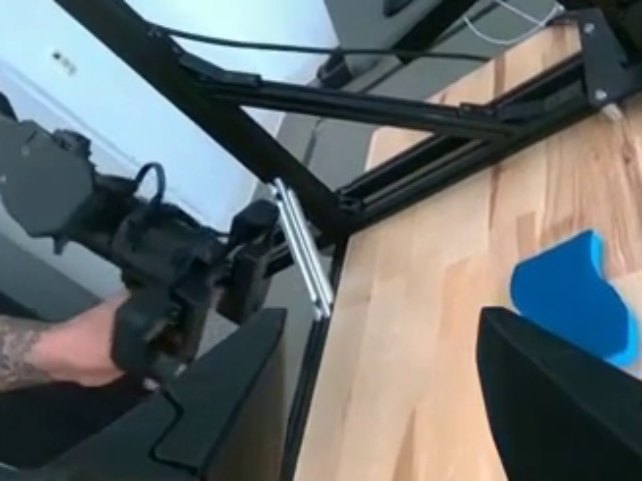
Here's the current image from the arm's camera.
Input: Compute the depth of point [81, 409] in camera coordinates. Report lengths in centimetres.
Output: about 244.2cm
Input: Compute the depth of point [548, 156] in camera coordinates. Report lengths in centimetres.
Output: about 55.4cm
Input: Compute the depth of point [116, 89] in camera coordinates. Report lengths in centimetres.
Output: about 319.8cm
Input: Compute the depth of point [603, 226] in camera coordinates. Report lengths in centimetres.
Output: about 45.8cm
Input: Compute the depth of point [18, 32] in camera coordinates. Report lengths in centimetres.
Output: about 293.1cm
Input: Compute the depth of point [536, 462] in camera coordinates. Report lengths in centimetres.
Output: about 8.4cm
